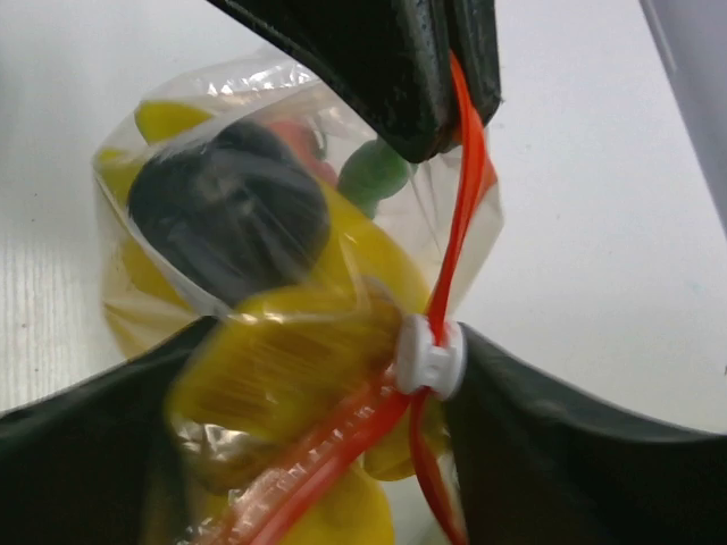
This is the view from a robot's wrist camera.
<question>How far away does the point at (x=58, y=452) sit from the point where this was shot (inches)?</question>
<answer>2.3 in</answer>
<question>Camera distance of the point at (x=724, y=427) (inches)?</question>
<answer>18.6 in</answer>
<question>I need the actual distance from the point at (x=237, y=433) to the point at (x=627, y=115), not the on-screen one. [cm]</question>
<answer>59.1 cm</answer>
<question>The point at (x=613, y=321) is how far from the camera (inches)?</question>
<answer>18.2 in</answer>
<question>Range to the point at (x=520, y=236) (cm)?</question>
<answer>45.2 cm</answer>
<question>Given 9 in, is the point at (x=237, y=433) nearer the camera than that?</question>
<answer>yes</answer>
